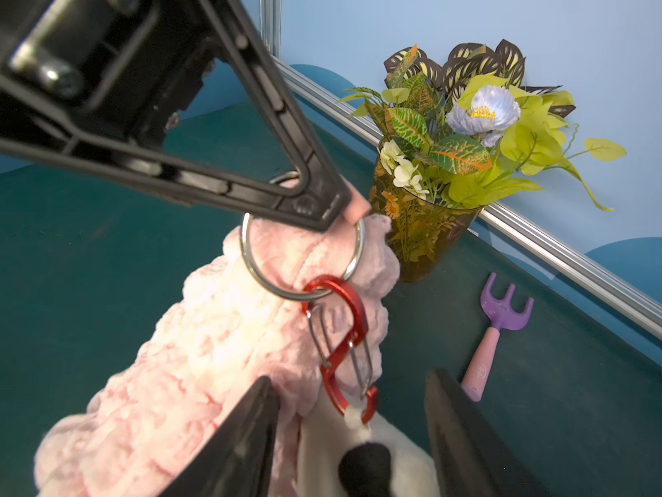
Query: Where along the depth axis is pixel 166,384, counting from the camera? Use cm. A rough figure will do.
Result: 11
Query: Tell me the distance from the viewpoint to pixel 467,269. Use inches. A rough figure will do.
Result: 20
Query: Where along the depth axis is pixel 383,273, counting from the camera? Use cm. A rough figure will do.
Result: 11
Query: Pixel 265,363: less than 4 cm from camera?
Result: No
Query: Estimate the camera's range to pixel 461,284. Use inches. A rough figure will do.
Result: 19
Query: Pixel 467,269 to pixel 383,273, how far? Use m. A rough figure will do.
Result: 0.45
